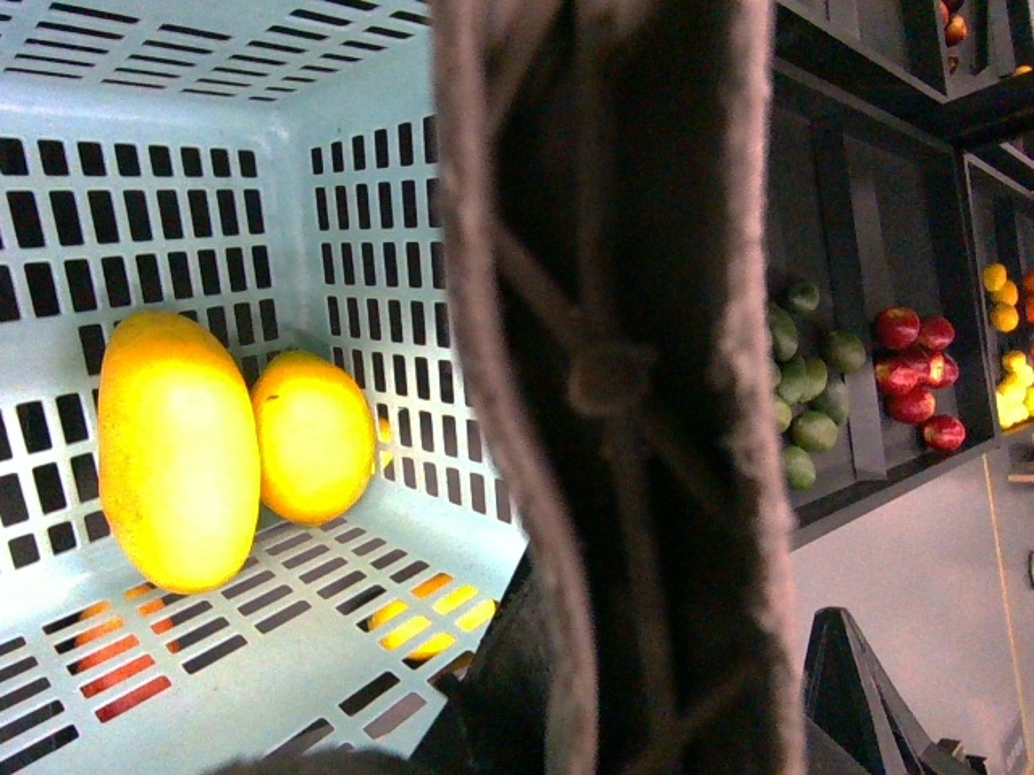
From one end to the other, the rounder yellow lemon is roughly 3.3 inches.
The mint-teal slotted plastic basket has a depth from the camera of 10.1 inches.
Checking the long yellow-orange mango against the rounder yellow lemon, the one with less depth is the long yellow-orange mango.
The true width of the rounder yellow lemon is 2.2 inches.
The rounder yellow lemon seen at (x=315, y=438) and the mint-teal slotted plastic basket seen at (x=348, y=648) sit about 3.8 inches from each other.
